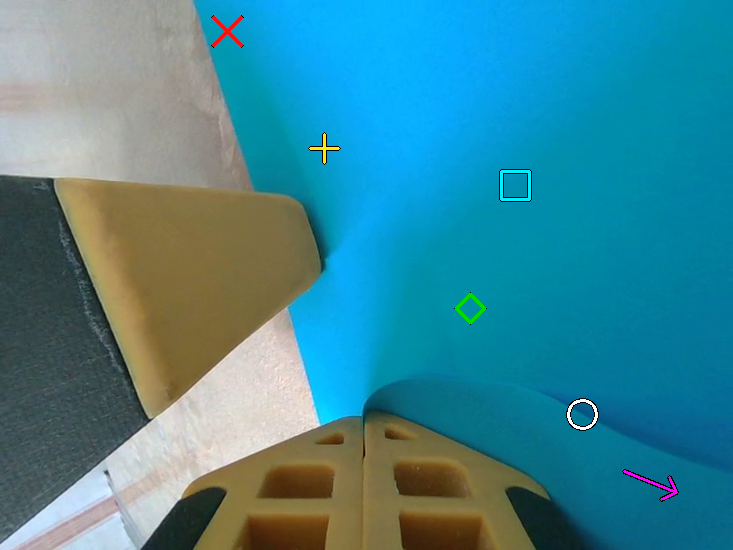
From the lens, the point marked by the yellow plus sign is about 7.8 centimeters away.
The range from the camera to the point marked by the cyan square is 5.5 centimeters.
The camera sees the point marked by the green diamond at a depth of 6.6 centimeters.
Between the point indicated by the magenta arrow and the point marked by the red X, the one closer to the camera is the point indicated by the magenta arrow.
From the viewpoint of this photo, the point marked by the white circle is 5.8 centimeters away.
